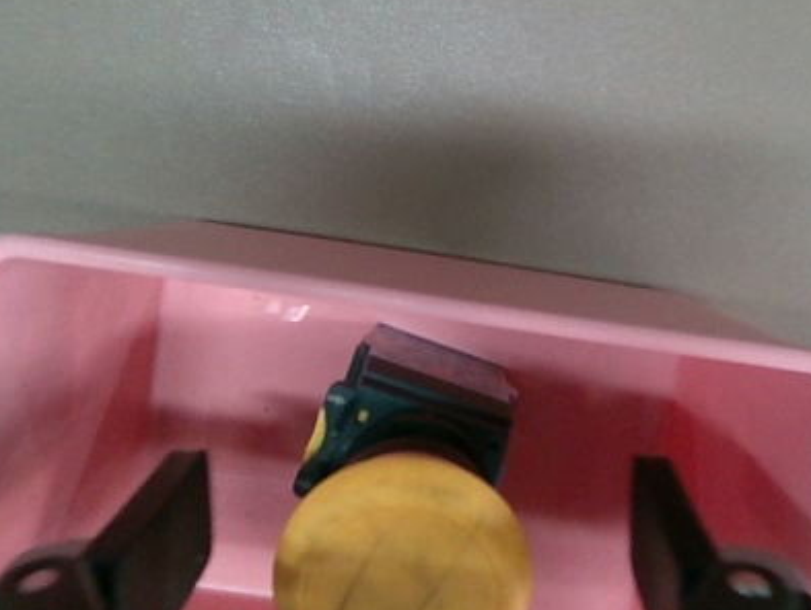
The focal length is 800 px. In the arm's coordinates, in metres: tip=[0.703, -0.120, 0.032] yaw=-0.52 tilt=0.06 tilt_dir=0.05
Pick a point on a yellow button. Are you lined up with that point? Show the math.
Yellow button: pixel (402, 569)
Going straight down, the gripper lands at: (428, 483)
Gap right in the image: about -0.004 m
Gap up in the image: about 0.009 m, ignoring height (the point only appears below the landing spot because of the viewpoint)
Image right, in the arm's axes = (cos(yaw), sin(yaw)) = (cos(-0.52), sin(-0.52)) = (0.868, -0.497)
Image up, in the arm's axes = (-sin(yaw), cos(yaw)) = (0.497, 0.868)
Move = gap right * image right + gap up * image up = -0.004 * (0.868, -0.497) + 0.009 * (0.497, 0.868) = (0.001, 0.010) m
New position = tip + move = (0.703, -0.120) + (0.001, 0.010) = (0.704, -0.110) m
Length of the move = sqrt(0.001^2 + 0.010^2) = 0.010 m
Lined up (within 0.02 m)? 0.010 < 0.02, so yes
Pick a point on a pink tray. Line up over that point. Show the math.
Pink tray: pixel (46, 332)
Going straight down, the gripper lands at: (428, 483)
Gap right in the image: about -0.066 m
Gap up in the image: about 0.038 m
Image right, in the arm's axes = (cos(yaw), sin(yaw)) = (cos(-0.52), sin(-0.52)) = (0.868, -0.497)
Image up, in the arm's axes = (-sin(yaw), cos(yaw)) = (0.497, 0.868)
Move = gap right * image right + gap up * image up = -0.066 * (0.868, -0.497) + 0.038 * (0.497, 0.868) = (-0.038, 0.066) m
New position = tip + move = (0.703, -0.120) + (-0.038, 0.066) = (0.665, -0.054) m
Length of the move = sqrt((-0.038)^2 + 0.066^2) = 0.076 m
Lined up before moving (within 0.02 m)? 0.076 >= 0.02, so no
